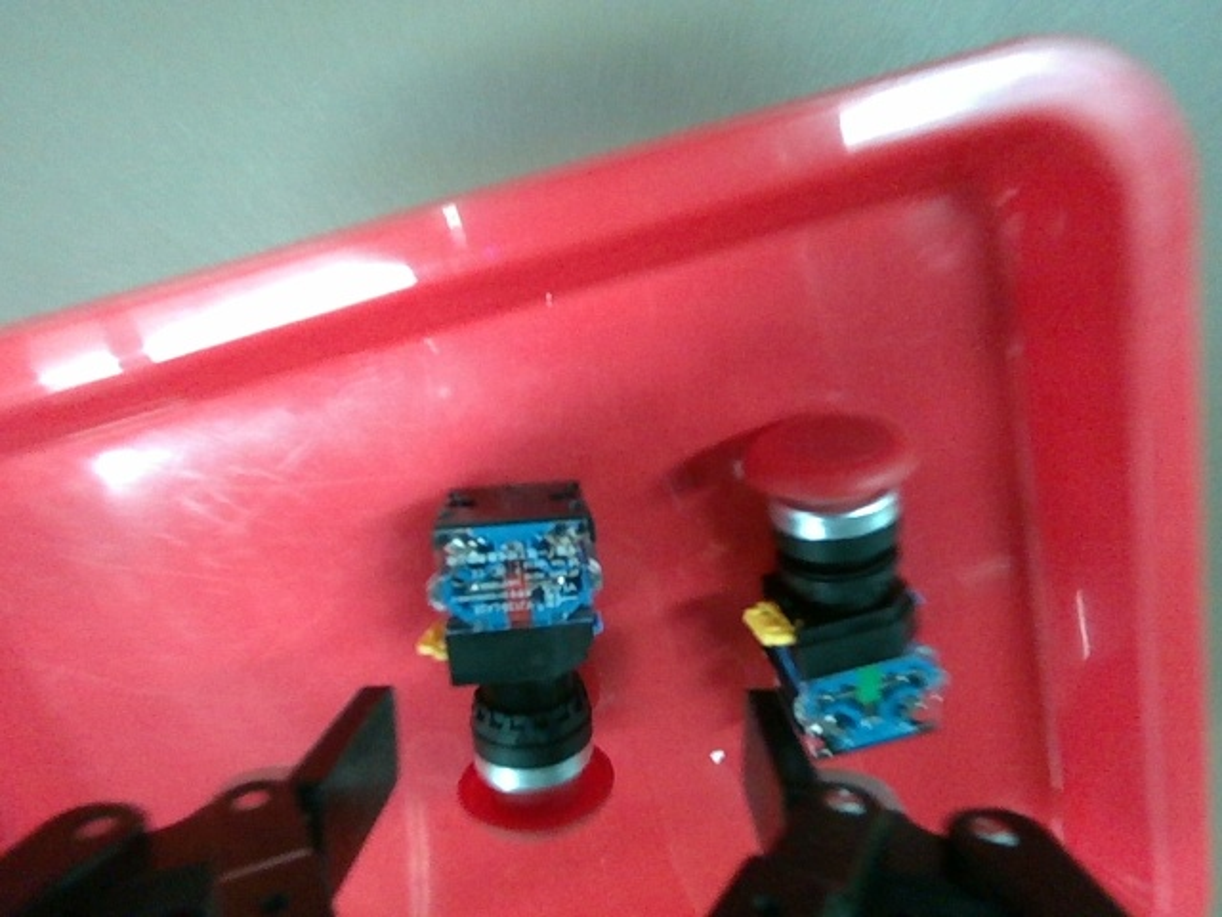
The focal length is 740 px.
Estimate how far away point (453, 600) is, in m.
0.156
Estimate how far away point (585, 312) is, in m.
0.170
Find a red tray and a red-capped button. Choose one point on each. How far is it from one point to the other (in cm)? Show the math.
Red tray: pixel (944, 249), depth: about 17.5 cm
Red-capped button: pixel (812, 459), depth: about 16.3 cm
Offset in the image plane: about 6.1 cm
Depth offset = 17.5 - 16.3 = 1.2 cm
Straight-line distance = sqrt(offset in the image plane^2 + depth offset^2) = sqrt(6.1^2 + 1.2^2) = 6.2 cm
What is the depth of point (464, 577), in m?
0.155
